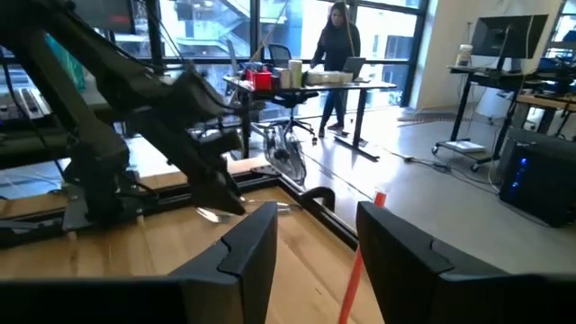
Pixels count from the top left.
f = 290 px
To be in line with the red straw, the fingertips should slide 0.051m to the right.
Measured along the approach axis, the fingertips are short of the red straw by 0.089m.
